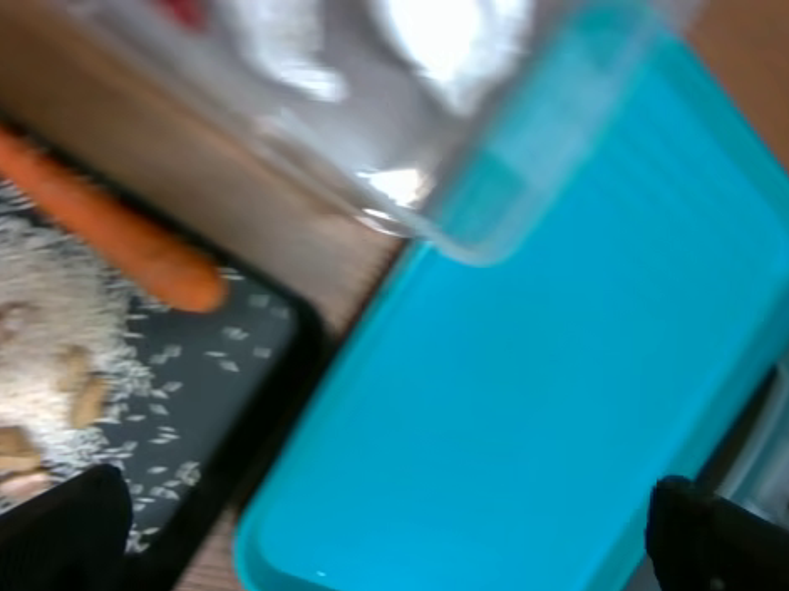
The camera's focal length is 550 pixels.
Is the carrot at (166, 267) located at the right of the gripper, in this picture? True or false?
false

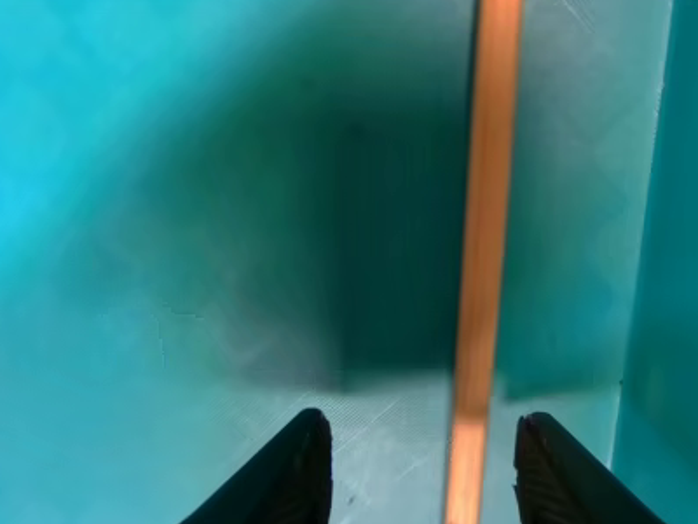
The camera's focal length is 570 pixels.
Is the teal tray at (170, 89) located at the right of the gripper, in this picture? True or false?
false

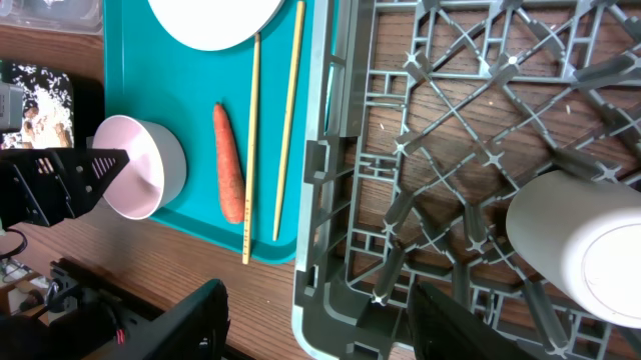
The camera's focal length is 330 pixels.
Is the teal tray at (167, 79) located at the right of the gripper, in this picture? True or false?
false

